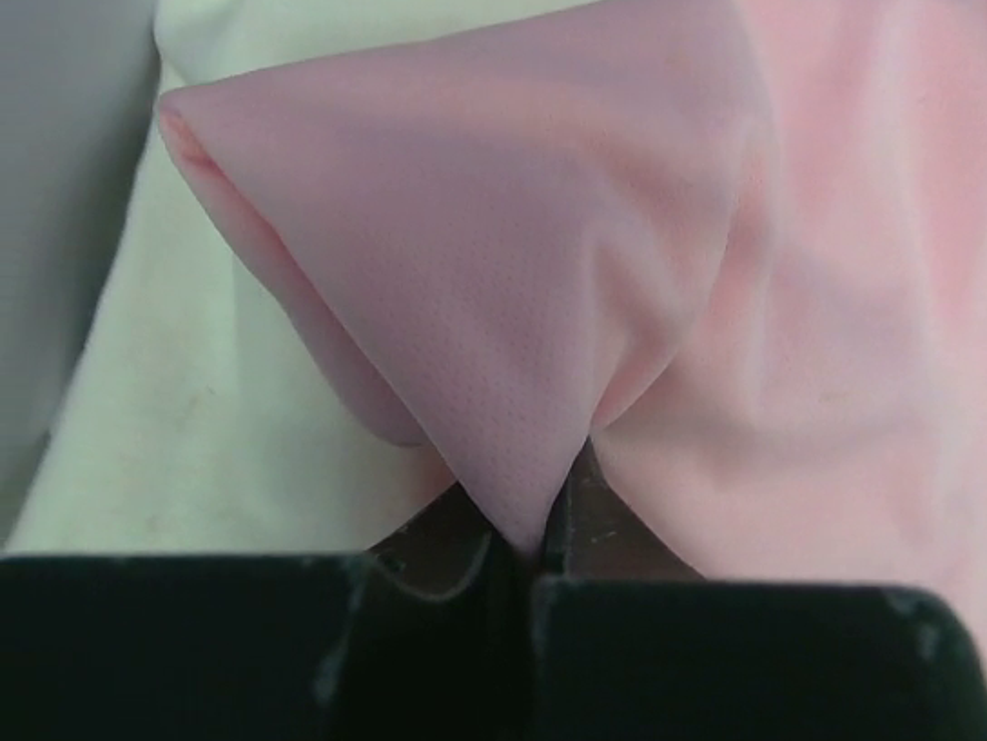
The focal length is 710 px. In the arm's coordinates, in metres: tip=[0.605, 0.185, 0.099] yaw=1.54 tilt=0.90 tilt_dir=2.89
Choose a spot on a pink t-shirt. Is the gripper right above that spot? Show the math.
Pink t-shirt: at (871, 258)
Spot straight below the gripper: (538, 429)
Error right in the picture ≈ 0.092 m
Error up in the picture ≈ 0.043 m
Picture right, in the arm's axes = (cos(yaw), sin(yaw)) = (cos(1.54), sin(1.54)) = (0.031, 1.000)
Picture up, in the arm's axes = (-sin(yaw), cos(yaw)) = (-1.000, 0.031)
Move = error right × picture right + error up × picture up = 0.092 × (0.031, 1.000) + 0.043 × (-1.000, 0.031) = (-0.040, 0.093) m
Target = tip + move = (0.605, 0.185) + (-0.040, 0.093) = (0.565, 0.278) m
Distance to move = √((-0.040)² + 0.093²) = 0.101 m
Lined up (within 0.02 m)? 0.101 ≥ 0.02, so no
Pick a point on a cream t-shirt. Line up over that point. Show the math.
Cream t-shirt: at (202, 404)
Spot straight below the gripper: (538, 429)
Error right in the picture ≈ -0.080 m
Error up in the picture ≈ 0.003 m
Picture right, in the arm's axes = (cos(yaw), sin(yaw)) = (cos(1.54), sin(1.54)) = (0.031, 1.000)
Picture up, in the arm's axes = (-sin(yaw), cos(yaw)) = (-1.000, 0.031)
Move = error right × picture right + error up × picture up = -0.080 × (0.031, 1.000) + 0.003 × (-1.000, 0.031) = (-0.005, -0.080) m
Target = tip + move = (0.605, 0.185) + (-0.005, -0.080) = (0.600, 0.105) m
Distance to move = √((-0.005)² + (-0.080)²) = 0.080 m
Already lined up (within 0.02 m)? 0.080 ≥ 0.02, so no
